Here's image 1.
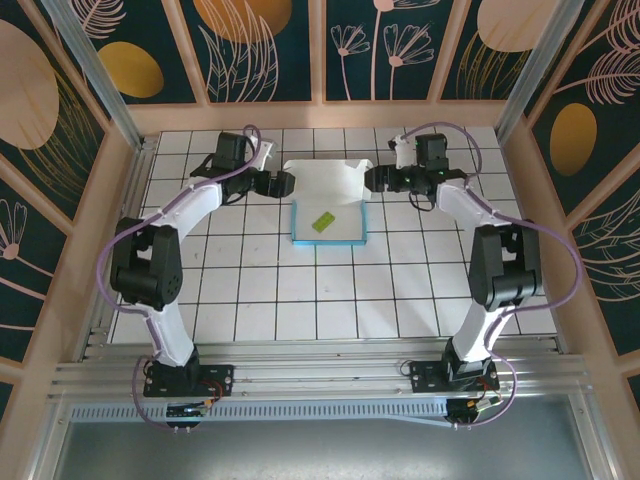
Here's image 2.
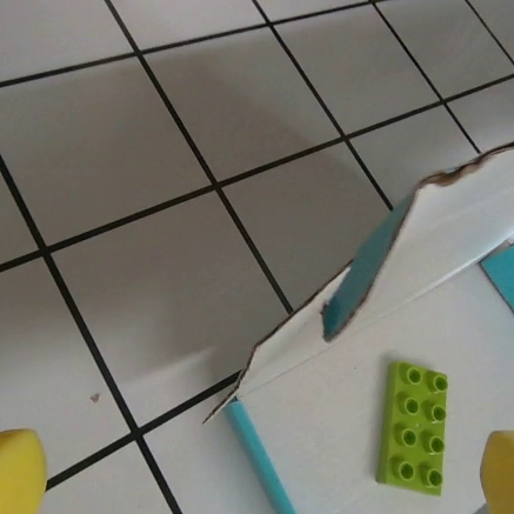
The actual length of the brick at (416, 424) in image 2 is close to 2.5 inches.
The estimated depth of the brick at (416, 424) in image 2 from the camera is 9.6 inches.
